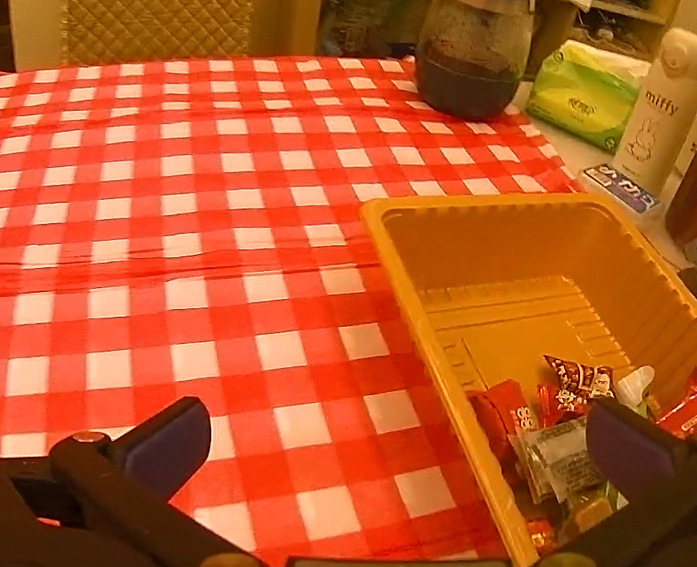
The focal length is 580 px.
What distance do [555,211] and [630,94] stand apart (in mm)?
312

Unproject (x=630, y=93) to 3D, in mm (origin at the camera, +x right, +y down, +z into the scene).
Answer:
(336, -228, 609)

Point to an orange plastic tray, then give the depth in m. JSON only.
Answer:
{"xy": [469, 207], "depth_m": 0.395}

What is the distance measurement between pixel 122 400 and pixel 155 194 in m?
0.202

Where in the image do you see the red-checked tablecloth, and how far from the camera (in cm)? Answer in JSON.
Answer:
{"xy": [106, 205], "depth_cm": 44.3}

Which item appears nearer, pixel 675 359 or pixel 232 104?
pixel 675 359

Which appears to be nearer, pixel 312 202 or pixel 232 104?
pixel 312 202

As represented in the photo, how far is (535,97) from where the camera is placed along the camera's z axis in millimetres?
668

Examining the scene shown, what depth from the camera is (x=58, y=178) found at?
46.2cm

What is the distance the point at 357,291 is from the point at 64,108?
1.291 feet

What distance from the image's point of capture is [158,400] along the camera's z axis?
325mm

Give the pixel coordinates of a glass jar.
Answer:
[473,43]

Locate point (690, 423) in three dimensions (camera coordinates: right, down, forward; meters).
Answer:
(0.211, 0.090, 0.309)

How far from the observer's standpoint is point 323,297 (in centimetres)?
40.3

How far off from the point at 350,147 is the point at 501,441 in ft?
1.119

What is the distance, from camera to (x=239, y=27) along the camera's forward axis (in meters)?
1.170

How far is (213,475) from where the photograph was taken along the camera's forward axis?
29.6cm

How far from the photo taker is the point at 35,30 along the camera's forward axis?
4.061ft

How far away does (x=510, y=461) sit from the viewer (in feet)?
0.997

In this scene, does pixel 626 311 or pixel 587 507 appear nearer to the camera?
pixel 587 507
